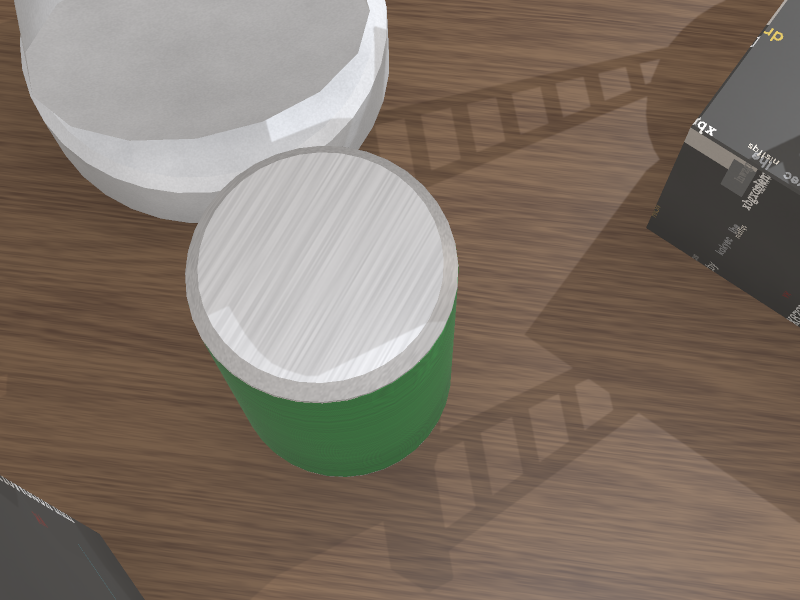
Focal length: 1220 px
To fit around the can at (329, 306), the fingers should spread 0.07 metres.
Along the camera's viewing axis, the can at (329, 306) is 0.32 metres out.
